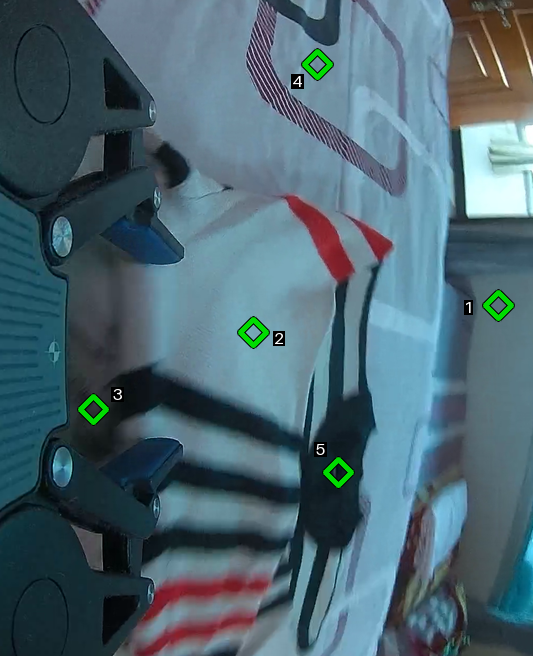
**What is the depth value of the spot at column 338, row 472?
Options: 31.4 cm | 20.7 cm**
31.4 cm

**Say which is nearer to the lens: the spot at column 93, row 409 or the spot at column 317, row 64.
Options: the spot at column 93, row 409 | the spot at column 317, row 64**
the spot at column 93, row 409

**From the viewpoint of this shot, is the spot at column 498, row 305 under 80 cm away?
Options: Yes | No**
No

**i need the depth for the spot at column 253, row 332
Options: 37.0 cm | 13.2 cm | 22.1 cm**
22.1 cm

